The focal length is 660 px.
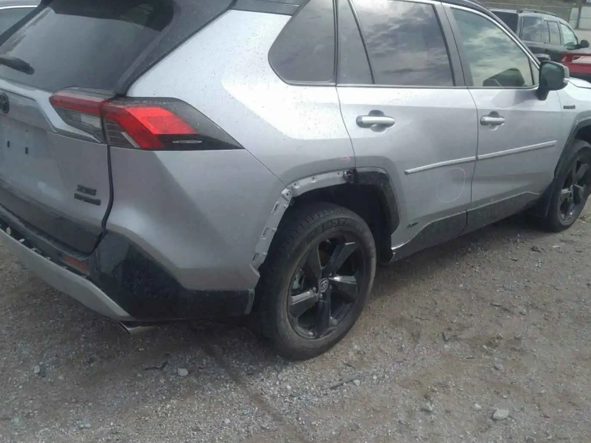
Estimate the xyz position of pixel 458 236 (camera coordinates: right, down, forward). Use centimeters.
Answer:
(107, 10, 429)

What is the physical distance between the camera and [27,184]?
3.03 meters

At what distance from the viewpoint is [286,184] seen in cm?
288

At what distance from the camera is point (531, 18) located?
13.8 metres

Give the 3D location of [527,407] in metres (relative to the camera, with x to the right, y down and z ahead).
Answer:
(1.10, 0.88, 3.10)

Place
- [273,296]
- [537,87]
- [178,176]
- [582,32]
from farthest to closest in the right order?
[582,32]
[537,87]
[273,296]
[178,176]

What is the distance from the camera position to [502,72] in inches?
168

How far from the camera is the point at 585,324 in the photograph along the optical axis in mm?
3902

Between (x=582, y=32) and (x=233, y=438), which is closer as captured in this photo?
(x=233, y=438)

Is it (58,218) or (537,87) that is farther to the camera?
(537,87)

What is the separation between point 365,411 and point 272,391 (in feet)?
1.47

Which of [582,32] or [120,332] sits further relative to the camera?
[582,32]

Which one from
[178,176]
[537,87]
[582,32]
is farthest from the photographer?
[582,32]

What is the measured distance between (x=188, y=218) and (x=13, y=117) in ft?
3.37

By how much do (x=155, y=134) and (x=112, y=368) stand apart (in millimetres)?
1344

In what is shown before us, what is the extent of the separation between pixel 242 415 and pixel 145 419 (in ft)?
1.40

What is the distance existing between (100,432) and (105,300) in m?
0.59

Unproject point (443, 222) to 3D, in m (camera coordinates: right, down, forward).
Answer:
(0.90, 0.01, 3.96)

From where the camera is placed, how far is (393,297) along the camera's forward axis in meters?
4.16

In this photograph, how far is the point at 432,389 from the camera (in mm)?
3218

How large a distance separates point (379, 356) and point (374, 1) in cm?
188

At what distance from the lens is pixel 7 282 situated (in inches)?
160

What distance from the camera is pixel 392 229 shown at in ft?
11.7
